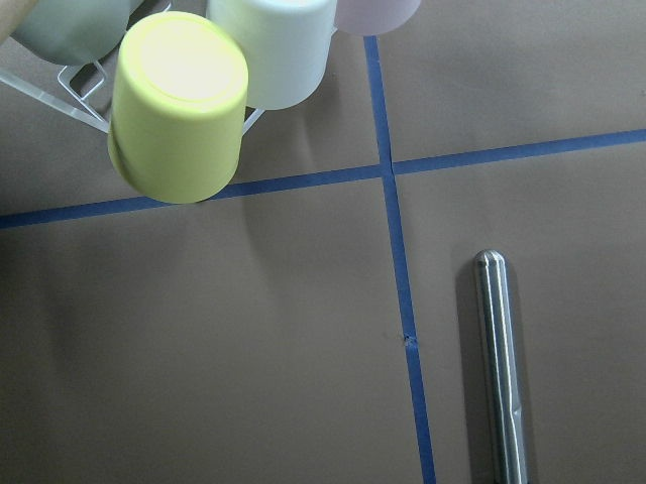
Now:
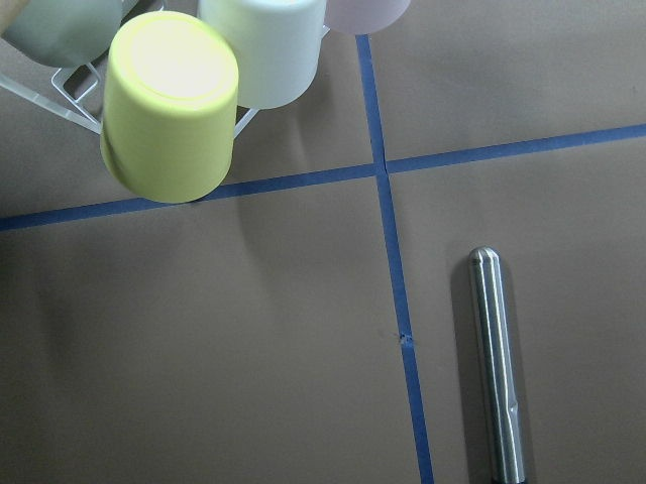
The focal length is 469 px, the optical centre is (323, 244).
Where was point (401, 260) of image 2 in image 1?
[406, 262]
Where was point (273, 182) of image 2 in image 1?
[278, 182]
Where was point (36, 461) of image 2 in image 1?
[40, 458]
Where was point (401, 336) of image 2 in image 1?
[405, 337]
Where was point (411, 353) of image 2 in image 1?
[415, 355]
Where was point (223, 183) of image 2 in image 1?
[230, 182]
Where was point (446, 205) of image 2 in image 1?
[452, 207]
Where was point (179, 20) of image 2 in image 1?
[188, 21]
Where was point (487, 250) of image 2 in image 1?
[492, 253]
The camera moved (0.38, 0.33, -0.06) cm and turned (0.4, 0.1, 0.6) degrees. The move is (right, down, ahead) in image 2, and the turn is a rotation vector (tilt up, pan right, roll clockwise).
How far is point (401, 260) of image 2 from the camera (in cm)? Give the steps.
In image 1: (406, 262)
Lens distortion: small
With the camera's turn undone = (406, 262) rotated by (-0.4, -0.1, -0.6) degrees = (405, 264)
Shift in x = 405 − 401 = 4 px, too small to triangulate
Depth ≈ 36.1 cm
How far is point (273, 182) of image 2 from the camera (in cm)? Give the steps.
In image 1: (278, 182)
Lens distortion: small
With the camera's turn undone = (278, 182) rotated by (-0.4, -0.1, -0.6) degrees = (277, 186)
Shift in x = 277 − 273 = 4 px, too small to triangulate
Depth ≈ 36.1 cm
